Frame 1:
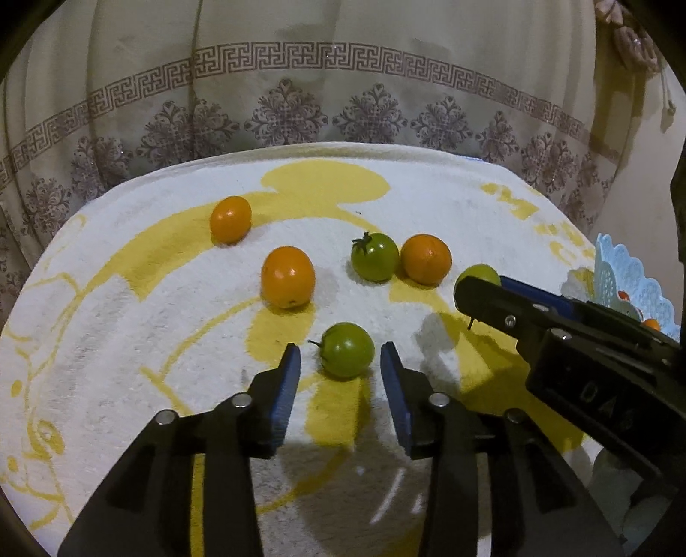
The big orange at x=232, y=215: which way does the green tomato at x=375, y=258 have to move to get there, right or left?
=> left
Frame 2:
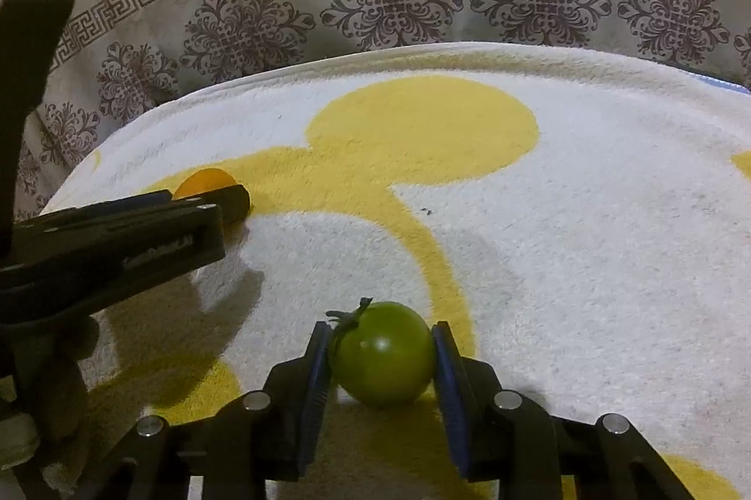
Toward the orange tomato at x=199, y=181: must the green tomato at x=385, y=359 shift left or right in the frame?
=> left
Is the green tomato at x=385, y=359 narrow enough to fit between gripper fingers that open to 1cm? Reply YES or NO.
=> NO
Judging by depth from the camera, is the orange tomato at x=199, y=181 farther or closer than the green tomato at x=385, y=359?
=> farther
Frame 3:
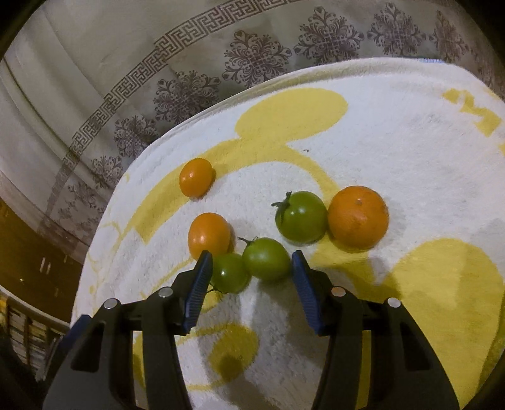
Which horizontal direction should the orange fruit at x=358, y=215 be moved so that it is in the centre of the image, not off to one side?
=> left
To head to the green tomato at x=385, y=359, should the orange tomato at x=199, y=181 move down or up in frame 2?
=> down
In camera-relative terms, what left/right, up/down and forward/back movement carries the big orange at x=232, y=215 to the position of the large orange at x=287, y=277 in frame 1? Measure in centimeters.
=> right 5.6cm, down 5.2cm and back 4.1cm
